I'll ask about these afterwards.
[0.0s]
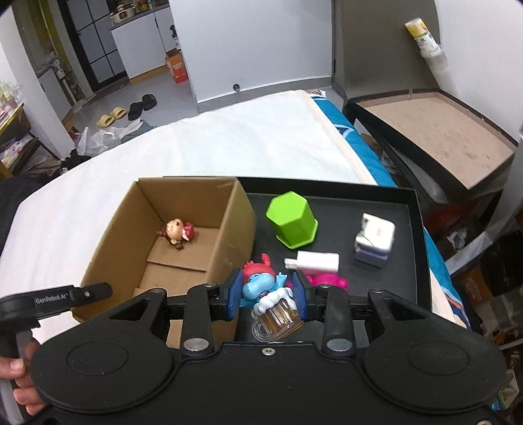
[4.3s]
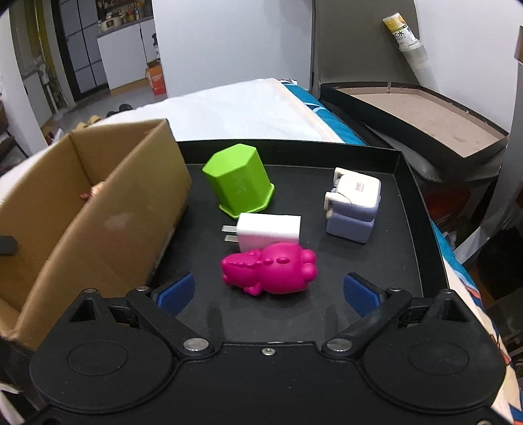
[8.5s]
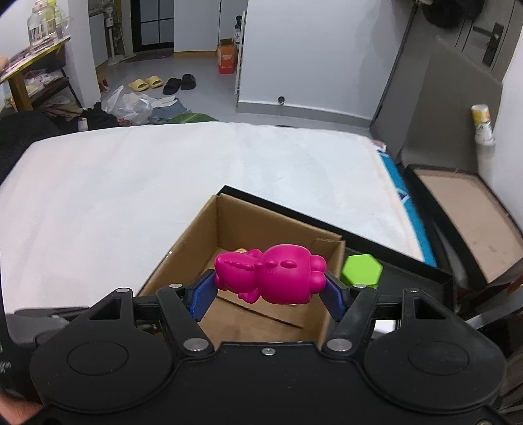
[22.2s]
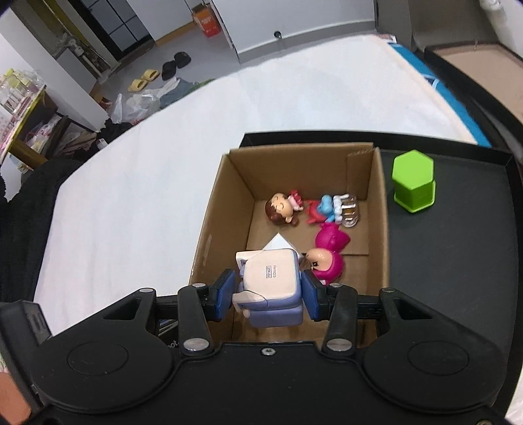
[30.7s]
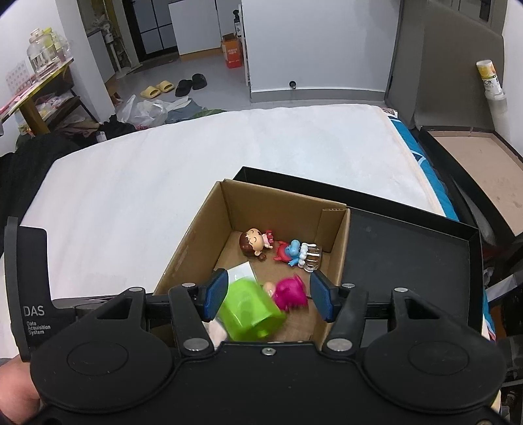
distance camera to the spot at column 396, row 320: 6.5 cm
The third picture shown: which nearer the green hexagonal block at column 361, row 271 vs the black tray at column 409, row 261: The green hexagonal block
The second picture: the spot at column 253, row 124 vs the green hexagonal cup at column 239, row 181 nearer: The green hexagonal cup at column 239, row 181
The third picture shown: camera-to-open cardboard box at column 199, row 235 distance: 26.3 cm
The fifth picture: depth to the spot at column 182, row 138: 50.2 cm
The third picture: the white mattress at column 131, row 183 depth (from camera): 39.1 cm
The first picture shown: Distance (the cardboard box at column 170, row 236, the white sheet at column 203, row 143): 24.1 cm
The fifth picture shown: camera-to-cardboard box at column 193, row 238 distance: 24.0 cm
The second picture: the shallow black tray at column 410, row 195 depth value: 21.3 cm
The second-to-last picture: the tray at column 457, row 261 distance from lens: 21.4 cm
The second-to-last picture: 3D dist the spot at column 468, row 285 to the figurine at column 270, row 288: 24.3 cm
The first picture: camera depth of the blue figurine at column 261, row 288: 13.2 cm
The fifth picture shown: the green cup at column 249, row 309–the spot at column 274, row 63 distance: 141.3 cm
